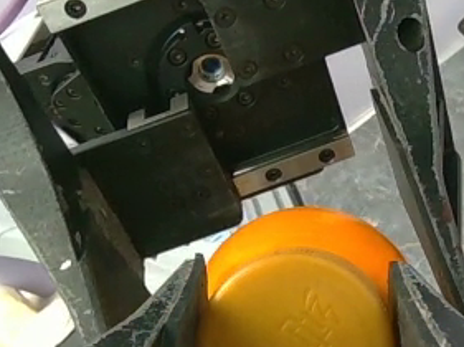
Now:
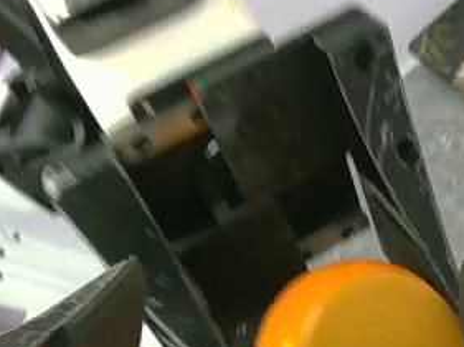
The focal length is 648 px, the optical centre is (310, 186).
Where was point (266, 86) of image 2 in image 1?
moved
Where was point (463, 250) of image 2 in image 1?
out of view
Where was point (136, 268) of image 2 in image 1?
moved
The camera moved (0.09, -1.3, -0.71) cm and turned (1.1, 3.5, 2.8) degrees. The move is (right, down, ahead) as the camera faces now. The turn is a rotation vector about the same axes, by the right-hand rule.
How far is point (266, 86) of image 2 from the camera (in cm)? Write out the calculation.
Match in image 1: it moved, so can't triangulate
Depth ≈ 19.9 cm
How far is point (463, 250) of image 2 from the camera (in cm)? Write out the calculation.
Match in image 1: out of view, so can't triangulate
Depth ≈ 61.0 cm
